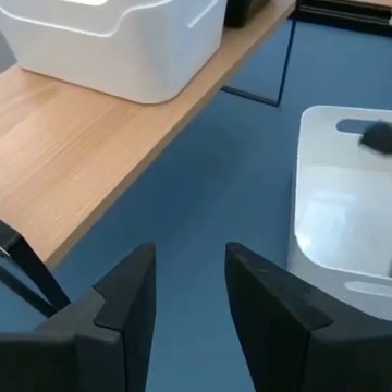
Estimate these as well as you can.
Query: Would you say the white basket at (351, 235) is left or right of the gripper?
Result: right
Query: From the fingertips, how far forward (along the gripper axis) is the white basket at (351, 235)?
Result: about 22.7 cm
